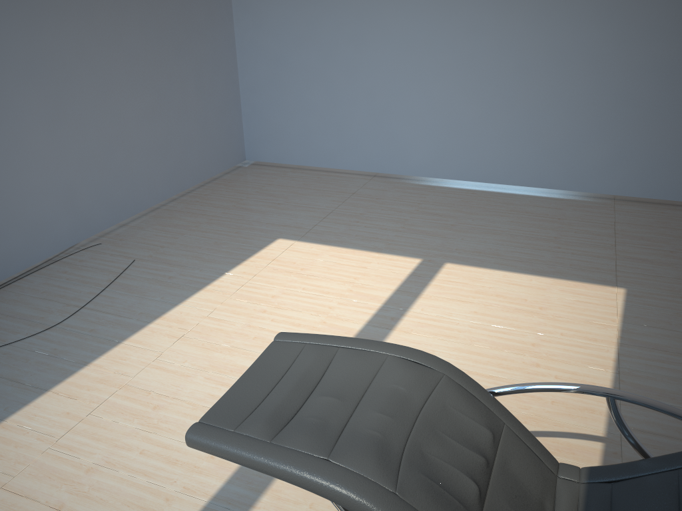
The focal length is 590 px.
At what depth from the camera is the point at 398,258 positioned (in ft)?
14.6

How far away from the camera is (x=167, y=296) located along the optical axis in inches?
156

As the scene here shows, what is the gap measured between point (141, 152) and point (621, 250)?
13.4 ft

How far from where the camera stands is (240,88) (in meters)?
6.60

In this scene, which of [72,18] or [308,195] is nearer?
[72,18]

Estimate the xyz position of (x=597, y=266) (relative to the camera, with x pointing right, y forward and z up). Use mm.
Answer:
(1848, 4252, -79)

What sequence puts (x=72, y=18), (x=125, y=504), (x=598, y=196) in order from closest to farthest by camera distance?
(x=125, y=504)
(x=72, y=18)
(x=598, y=196)

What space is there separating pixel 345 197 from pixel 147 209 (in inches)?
73.3

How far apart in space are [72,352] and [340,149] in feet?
12.6

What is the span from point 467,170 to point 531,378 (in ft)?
10.8

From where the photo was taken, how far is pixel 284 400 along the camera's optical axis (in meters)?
1.86

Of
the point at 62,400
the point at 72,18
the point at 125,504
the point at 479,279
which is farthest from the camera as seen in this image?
the point at 72,18

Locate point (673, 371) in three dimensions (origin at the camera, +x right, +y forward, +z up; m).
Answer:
(1.74, 3.09, -0.61)

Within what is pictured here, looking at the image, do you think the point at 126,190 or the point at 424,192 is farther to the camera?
the point at 424,192

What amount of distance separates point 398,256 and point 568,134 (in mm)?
2258

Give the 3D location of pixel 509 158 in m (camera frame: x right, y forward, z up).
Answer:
(1.64, 5.78, 0.95)

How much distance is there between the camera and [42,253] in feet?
14.6

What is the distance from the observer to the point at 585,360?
3.19 meters

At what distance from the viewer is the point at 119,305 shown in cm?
387

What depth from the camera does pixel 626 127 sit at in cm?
528

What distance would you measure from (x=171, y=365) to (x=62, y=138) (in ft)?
7.41

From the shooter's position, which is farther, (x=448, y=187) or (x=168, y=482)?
(x=448, y=187)

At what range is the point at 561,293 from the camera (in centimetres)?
389
